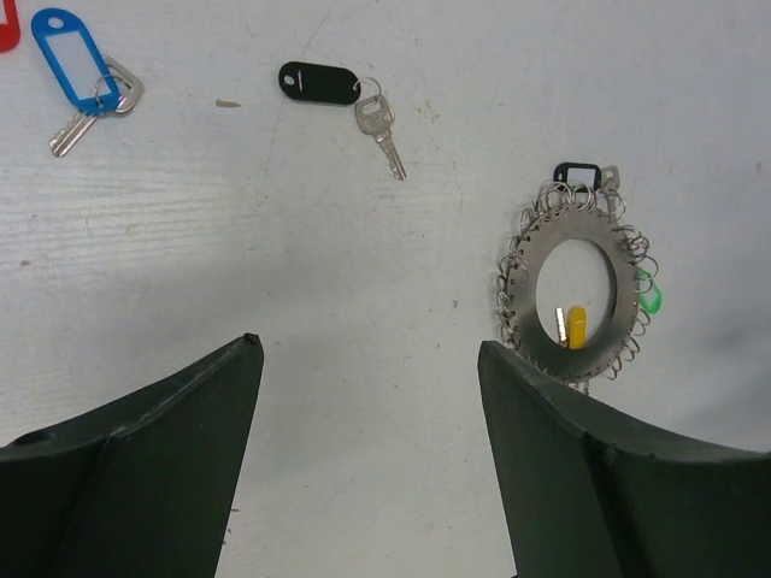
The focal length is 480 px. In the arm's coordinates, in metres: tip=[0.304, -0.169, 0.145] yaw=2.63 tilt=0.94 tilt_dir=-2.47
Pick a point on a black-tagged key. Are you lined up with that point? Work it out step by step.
Black-tagged key: pixel (319, 84)
Where the gripper would land if lowered straight down: (268, 315)
Gap right in the image ≈ 0.027 m
Gap up in the image ≈ 0.130 m
Image right, in the arm's axes = (cos(yaw), sin(yaw)) = (cos(2.63), sin(2.63)) = (-0.872, 0.490)
Image up, in the arm's axes = (-sin(yaw), cos(yaw)) = (-0.490, -0.872)
Move = gap right * image right + gap up * image up = 0.027 * (-0.872, 0.490) + 0.130 * (-0.490, -0.872) = (-0.087, -0.100) m
Target = tip + move = (0.304, -0.169) + (-0.087, -0.100) = (0.217, -0.269) m
Distance to move = sqrt((-0.087)^2 + (-0.100)^2) = 0.133 m
Lined up (within 0.02 m)? 0.133 >= 0.02, so no
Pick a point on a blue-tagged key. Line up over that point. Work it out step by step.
Blue-tagged key: pixel (66, 54)
Where the gripper would land if lowered straight down: (268, 315)
Gap right in the image ≈ -0.094 m
Gap up in the image ≈ 0.122 m
Image right, in the arm's axes = (cos(yaw), sin(yaw)) = (cos(2.63), sin(2.63)) = (-0.872, 0.490)
Image up, in the arm's axes = (-sin(yaw), cos(yaw)) = (-0.490, -0.872)
Move = gap right * image right + gap up * image up = -0.094 * (-0.872, 0.490) + 0.122 * (-0.490, -0.872) = (0.022, -0.152) m
Target = tip + move = (0.304, -0.169) + (0.022, -0.152) = (0.326, -0.321) m
Distance to move = sqrt(0.022^2 + (-0.152)^2) = 0.154 m
Already lined up (within 0.02 m)? 0.154 >= 0.02, so no
